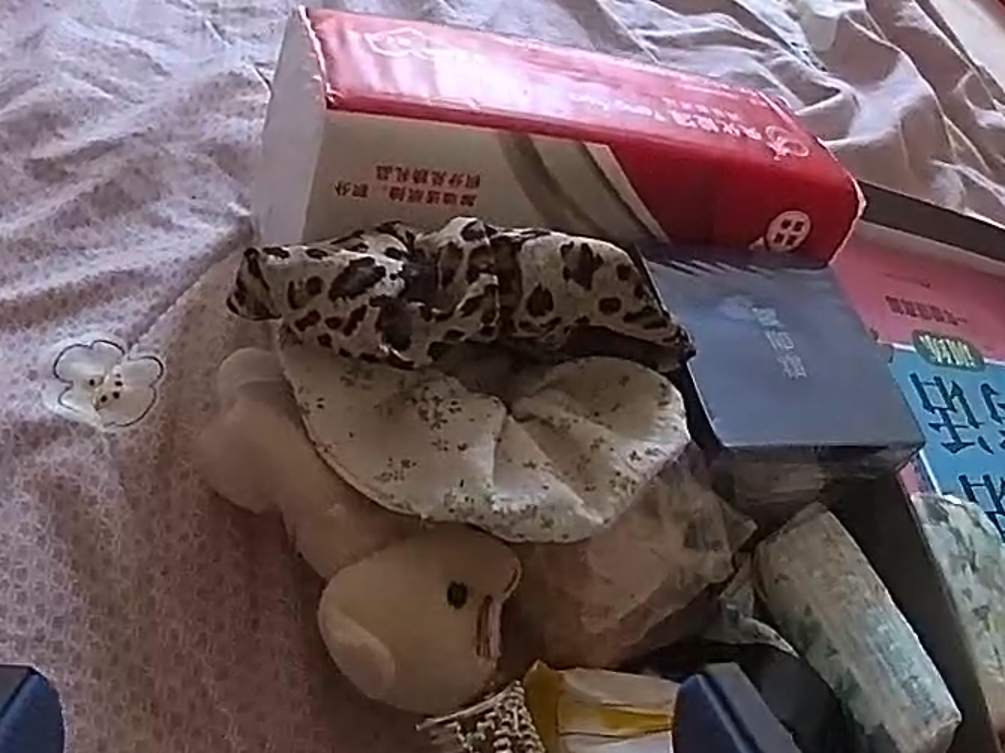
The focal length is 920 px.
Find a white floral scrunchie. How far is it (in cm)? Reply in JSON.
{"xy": [521, 446], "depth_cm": 18.5}
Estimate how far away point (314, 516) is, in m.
0.196
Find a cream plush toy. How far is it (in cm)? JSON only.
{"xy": [416, 596], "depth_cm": 18.4}
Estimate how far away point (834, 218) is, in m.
0.261
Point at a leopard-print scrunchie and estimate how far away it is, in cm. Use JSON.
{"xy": [461, 281], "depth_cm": 18.9}
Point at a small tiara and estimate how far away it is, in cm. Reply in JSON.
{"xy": [491, 723], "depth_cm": 18.2}
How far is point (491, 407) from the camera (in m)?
0.192
